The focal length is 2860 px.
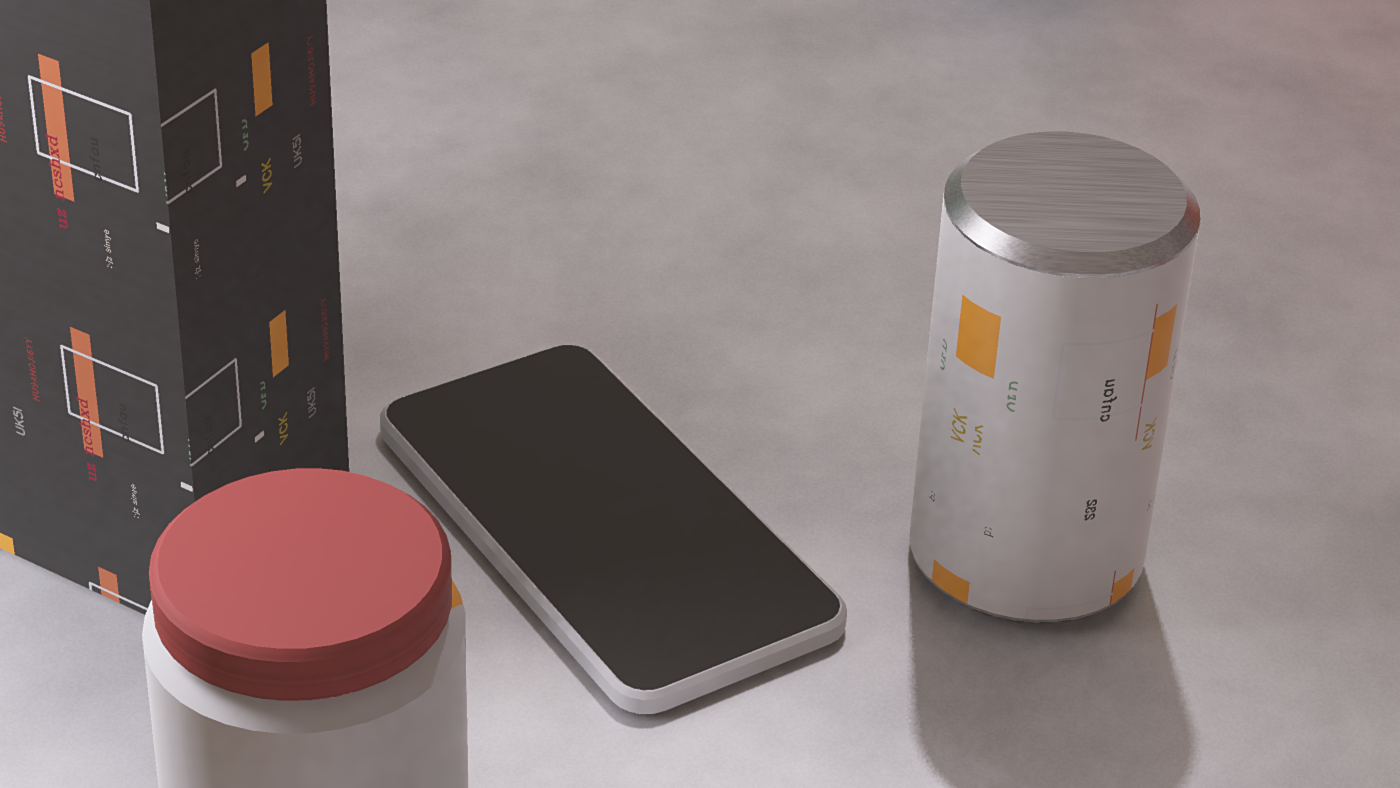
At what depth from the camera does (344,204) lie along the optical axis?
0.941m

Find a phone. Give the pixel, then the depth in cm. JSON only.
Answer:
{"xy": [612, 528], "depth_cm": 79.6}

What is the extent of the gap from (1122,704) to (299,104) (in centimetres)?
26.6

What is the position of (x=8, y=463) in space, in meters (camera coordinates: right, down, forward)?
(-0.186, 0.019, 0.769)

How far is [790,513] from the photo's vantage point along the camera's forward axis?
818mm

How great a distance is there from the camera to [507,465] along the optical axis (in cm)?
81.8

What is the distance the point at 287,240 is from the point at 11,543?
0.425ft

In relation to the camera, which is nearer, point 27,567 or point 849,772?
point 849,772

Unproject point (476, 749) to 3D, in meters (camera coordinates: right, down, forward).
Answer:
(-0.058, 0.091, 0.735)

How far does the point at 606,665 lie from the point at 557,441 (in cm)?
9.8

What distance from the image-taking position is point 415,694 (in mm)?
625

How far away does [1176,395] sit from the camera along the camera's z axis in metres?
0.871

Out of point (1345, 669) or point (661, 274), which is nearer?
point (1345, 669)

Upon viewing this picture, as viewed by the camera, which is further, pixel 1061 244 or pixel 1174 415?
pixel 1174 415

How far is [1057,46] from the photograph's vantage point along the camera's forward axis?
41.05 inches

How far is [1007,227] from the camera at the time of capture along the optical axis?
71.8cm

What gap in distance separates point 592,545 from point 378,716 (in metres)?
0.177

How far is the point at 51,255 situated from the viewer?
2.343ft
